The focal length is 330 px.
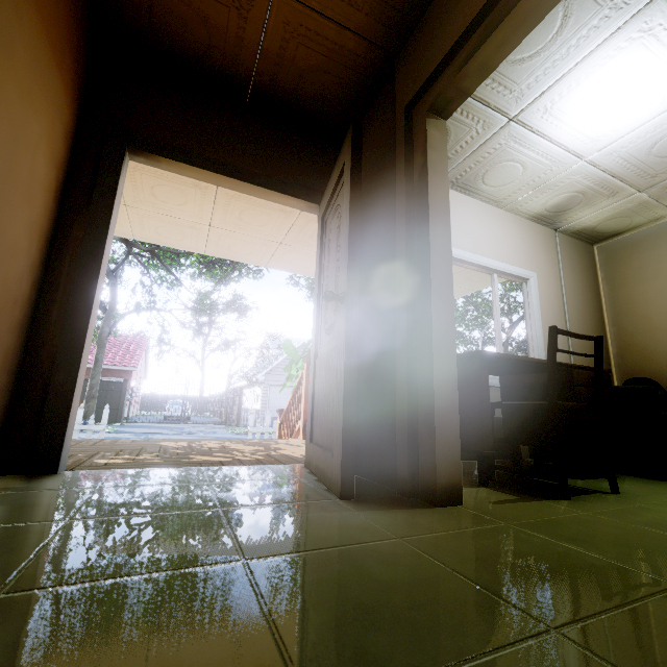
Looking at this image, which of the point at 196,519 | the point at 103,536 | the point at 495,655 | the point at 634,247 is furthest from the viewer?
the point at 634,247

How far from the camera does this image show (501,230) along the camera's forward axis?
153 inches

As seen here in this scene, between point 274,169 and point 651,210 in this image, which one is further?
point 651,210

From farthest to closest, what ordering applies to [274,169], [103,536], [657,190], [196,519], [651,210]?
[651,210], [657,190], [274,169], [196,519], [103,536]

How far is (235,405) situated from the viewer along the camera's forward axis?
78.7 feet

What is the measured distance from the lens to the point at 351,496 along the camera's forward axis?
1.55m

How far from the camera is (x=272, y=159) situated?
2.77 meters

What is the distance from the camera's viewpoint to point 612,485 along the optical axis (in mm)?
1908

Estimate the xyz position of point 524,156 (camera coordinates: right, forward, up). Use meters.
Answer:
(1.81, 3.15, 1.67)

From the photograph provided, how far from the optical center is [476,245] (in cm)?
365

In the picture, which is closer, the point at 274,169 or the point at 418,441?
the point at 418,441

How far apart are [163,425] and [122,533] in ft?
71.5

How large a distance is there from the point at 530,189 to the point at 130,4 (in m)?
3.74

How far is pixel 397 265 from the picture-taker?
195 cm

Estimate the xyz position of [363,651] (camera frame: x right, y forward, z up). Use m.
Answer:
(0.05, 0.57, -0.54)

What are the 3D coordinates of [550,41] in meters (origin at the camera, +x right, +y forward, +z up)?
(1.42, 2.18, 1.91)

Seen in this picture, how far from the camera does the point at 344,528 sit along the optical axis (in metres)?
1.16

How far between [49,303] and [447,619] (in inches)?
94.9

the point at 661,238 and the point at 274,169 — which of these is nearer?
the point at 274,169

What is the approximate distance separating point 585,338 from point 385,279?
1.23m

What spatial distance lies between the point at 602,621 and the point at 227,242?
5225 millimetres

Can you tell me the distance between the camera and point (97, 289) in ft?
6.83

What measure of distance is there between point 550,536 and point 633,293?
14.8ft
